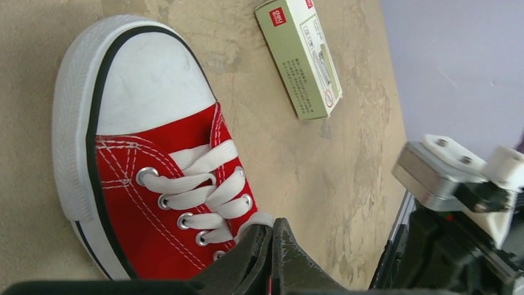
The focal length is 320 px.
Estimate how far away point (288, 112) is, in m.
0.31
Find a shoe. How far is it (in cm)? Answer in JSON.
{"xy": [157, 198], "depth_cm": 15.0}
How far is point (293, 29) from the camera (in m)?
0.26
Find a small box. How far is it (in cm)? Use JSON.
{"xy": [287, 19], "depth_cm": 26.1}
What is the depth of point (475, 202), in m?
0.16
